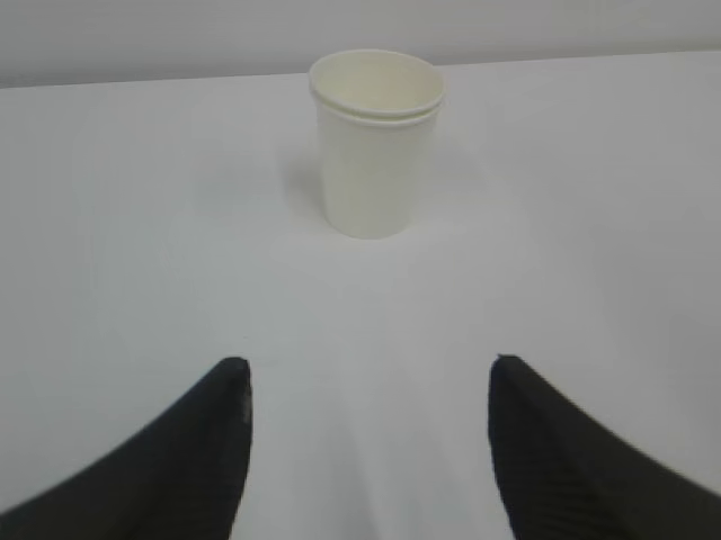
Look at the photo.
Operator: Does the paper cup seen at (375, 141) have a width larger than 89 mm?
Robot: nope
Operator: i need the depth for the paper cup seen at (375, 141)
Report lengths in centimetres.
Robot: 27.3 cm
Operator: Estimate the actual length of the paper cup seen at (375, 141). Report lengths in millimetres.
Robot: 106 mm
